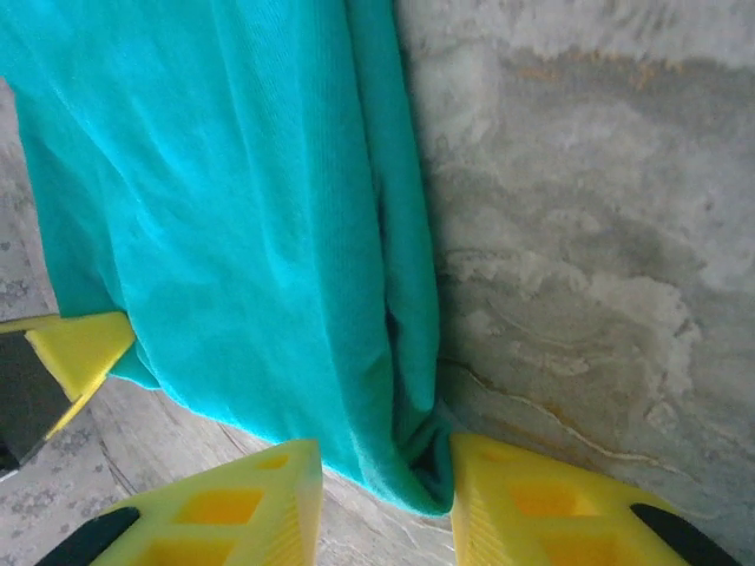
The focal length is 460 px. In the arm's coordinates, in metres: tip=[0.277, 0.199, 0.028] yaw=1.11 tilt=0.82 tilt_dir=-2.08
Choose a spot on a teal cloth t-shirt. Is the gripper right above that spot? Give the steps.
Teal cloth t-shirt: at (236, 212)
Where the gripper would land: (384, 457)
Error right in the image ≈ -0.060 m
Error up in the image ≈ 0.040 m
Image right, in the arm's axes = (cos(yaw), sin(yaw)) = (cos(1.11), sin(1.11)) = (0.445, 0.896)
Image up, in the arm's axes = (-sin(yaw), cos(yaw)) = (-0.896, 0.445)
Move = error right × image right + error up × image up = -0.060 × (0.445, 0.896) + 0.040 × (-0.896, 0.445) = (-0.063, -0.036) m
Goal = tip + move = (0.277, 0.199) + (-0.063, -0.036) = (0.214, 0.163) m
Distance to move = √((-0.063)² + (-0.036)²) = 0.073 m
Lined up (within 0.02 m)? 0.073 ≥ 0.02, so no
